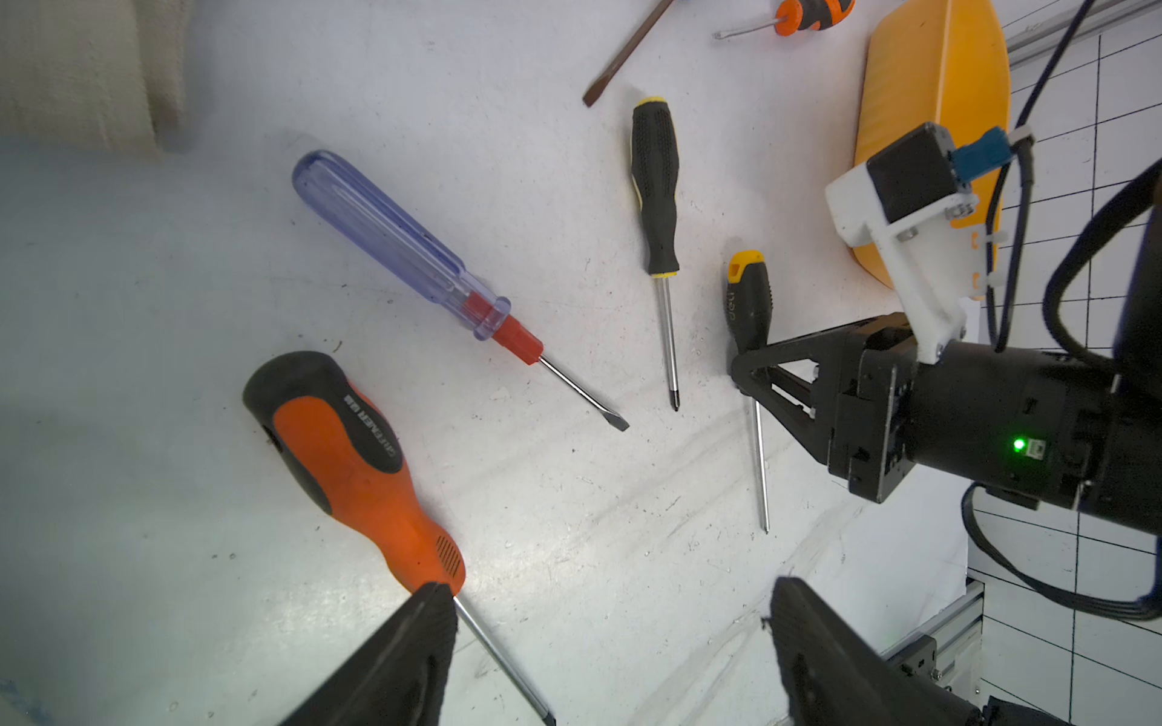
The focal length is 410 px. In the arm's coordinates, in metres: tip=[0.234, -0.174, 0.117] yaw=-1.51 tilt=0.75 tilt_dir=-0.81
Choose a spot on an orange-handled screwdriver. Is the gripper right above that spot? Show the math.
Orange-handled screwdriver: pixel (328, 432)
Going straight down, the gripper lands at: (462, 485)
Error right in the image ~ -0.049 m
Error up in the image ~ 0.031 m
Image right, in the arm's axes = (cos(yaw), sin(yaw)) = (cos(-1.51), sin(-1.51)) = (0.061, -0.998)
Image up, in the arm's axes = (-sin(yaw), cos(yaw)) = (0.998, 0.061)
Move = error right * image right + error up * image up = -0.049 * (0.061, -0.998) + 0.031 * (0.998, 0.061) = (0.028, 0.051) m
New position = tip + move = (0.234, -0.174) + (0.028, 0.051) = (0.262, -0.123) m
Length of the move = sqrt(0.028**2 + 0.051**2) = 0.058 m
Lined up (within 0.02 m)? 0.058 >= 0.02, so no
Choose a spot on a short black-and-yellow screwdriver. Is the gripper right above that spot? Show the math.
Short black-and-yellow screwdriver: pixel (651, 142)
Going straight down, the gripper lands at: (462, 485)
Error right in the image ~ 0.087 m
Error up in the image ~ 0.152 m
Image right, in the arm's axes = (cos(yaw), sin(yaw)) = (cos(-1.51), sin(-1.51)) = (0.061, -0.998)
Image up, in the arm's axes = (-sin(yaw), cos(yaw)) = (0.998, 0.061)
Move = error right * image right + error up * image up = 0.087 * (0.061, -0.998) + 0.152 * (0.998, 0.061) = (0.157, -0.078) m
New position = tip + move = (0.234, -0.174) + (0.157, -0.078) = (0.391, -0.252) m
Length of the move = sqrt(0.157**2 + (-0.078)**2) = 0.175 m
Lined up (within 0.02 m)? 0.175 >= 0.02, so no
